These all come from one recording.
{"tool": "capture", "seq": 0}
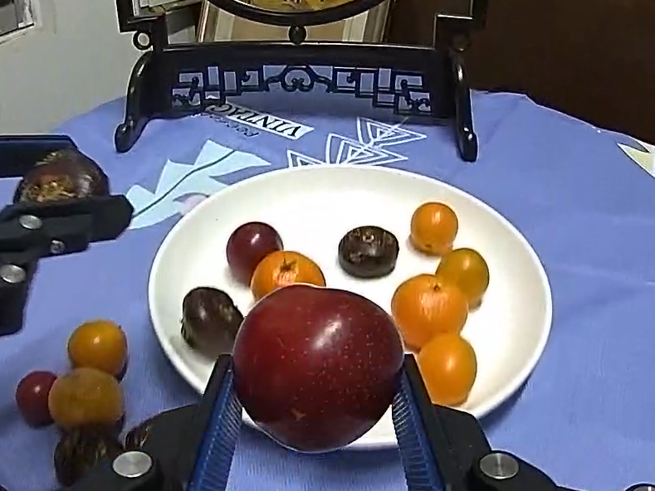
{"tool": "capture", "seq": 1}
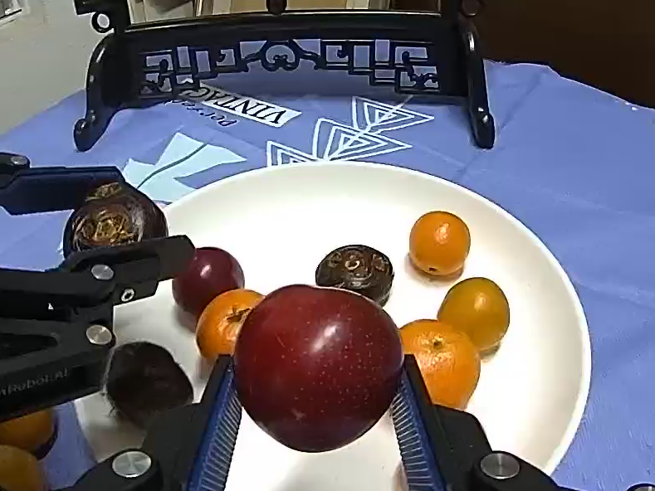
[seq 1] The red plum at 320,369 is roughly 0.035 m across.
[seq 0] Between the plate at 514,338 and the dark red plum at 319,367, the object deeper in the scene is the plate.
